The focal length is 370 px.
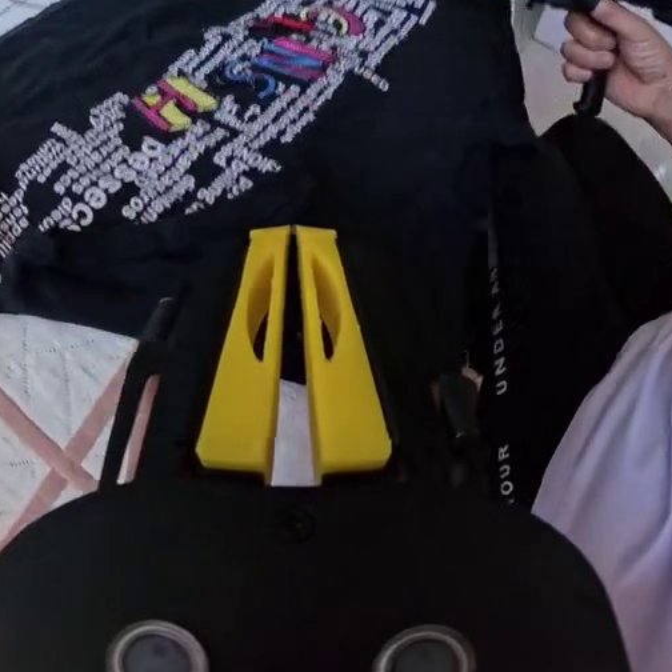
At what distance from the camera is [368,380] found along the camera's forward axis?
8.1cm

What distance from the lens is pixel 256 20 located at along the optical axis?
0.273m

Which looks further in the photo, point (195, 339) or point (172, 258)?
point (172, 258)

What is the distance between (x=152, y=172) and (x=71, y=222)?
0.208 feet

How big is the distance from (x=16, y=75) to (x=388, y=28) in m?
0.392

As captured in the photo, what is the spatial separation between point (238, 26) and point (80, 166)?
0.215 meters

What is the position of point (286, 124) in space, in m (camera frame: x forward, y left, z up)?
(0.237, 0.033, 0.150)

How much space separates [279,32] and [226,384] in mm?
350

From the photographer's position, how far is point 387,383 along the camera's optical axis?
0.081 m

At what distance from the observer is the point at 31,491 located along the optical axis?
148 millimetres

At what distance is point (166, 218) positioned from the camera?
0.196 meters

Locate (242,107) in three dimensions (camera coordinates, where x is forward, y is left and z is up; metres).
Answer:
(0.236, 0.068, 0.168)

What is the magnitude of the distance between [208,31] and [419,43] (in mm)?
214

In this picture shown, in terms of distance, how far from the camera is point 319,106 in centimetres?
24.9

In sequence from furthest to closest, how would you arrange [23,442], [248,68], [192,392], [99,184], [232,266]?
[248,68] > [99,184] > [23,442] > [232,266] > [192,392]

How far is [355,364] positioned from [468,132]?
0.921 ft

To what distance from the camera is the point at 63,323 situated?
176 millimetres

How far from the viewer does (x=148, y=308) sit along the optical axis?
0.601 feet

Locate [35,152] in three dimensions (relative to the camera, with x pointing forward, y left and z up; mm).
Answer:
(195, 224, 125)

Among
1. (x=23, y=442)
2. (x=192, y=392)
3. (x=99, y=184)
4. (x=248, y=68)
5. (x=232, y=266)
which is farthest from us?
(x=248, y=68)

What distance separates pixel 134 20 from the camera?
0.805ft

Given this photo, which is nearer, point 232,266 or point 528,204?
point 232,266

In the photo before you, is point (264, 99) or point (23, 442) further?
point (264, 99)
